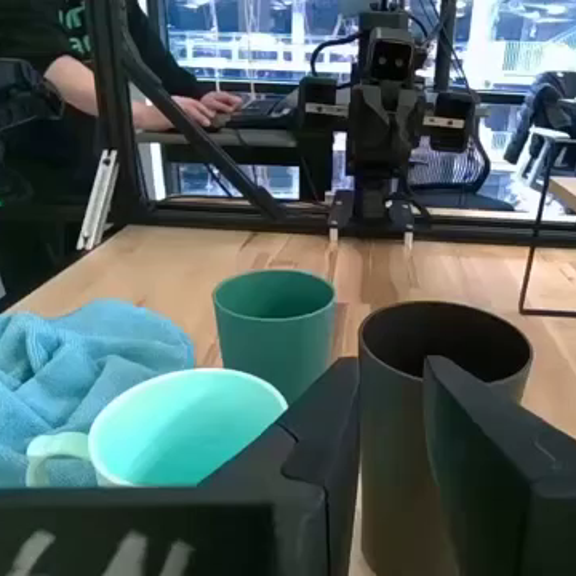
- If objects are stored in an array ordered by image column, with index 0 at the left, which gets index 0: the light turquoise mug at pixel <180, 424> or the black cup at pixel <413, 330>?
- the light turquoise mug
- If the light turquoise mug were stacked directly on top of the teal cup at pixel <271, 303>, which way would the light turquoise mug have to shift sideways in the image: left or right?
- right
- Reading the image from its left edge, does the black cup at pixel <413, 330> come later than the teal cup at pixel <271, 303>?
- yes
